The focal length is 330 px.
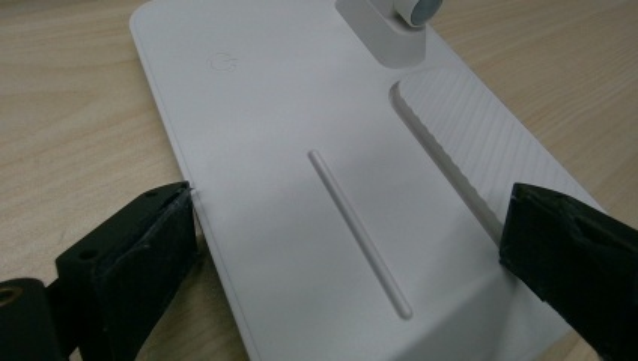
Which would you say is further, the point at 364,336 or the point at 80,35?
the point at 80,35

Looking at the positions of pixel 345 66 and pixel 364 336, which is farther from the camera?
pixel 345 66

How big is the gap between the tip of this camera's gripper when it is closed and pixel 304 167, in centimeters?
2.6

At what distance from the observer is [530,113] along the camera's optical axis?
15.9 cm

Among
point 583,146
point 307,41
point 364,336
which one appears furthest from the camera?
point 583,146

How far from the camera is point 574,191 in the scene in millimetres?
103

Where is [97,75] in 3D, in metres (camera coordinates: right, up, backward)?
(-0.085, 0.041, -0.125)

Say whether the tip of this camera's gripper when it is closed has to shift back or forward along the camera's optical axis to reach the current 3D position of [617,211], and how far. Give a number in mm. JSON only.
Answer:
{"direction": "forward", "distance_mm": 22}

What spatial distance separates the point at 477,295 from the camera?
0.275 ft

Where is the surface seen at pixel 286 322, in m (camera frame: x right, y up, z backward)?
(-0.007, -0.032, -0.074)

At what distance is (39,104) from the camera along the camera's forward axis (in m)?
0.114

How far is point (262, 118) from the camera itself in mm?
102

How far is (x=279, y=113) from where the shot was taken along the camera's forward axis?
10.4cm

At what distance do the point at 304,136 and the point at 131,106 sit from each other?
7.0 cm

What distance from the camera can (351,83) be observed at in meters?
0.117

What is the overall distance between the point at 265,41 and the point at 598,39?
0.220 meters

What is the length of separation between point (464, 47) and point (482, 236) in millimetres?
128

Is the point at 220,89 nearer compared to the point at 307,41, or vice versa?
the point at 220,89

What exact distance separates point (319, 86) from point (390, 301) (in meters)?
0.072

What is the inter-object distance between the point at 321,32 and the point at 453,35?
0.304 feet

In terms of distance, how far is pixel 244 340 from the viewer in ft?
0.235

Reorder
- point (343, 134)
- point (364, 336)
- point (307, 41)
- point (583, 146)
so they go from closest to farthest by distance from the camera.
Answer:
point (364, 336) → point (343, 134) → point (307, 41) → point (583, 146)

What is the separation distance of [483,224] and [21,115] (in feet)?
0.507

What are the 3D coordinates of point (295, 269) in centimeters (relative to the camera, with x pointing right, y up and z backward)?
(-0.6, -2.2, -8.0)

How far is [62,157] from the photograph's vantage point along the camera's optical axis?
4.16 inches

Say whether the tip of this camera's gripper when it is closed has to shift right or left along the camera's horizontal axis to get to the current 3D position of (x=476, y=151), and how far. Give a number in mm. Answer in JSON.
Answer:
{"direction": "right", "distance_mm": 41}

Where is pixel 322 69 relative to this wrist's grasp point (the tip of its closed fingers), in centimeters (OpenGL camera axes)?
(-0.8, 4.8, -0.5)
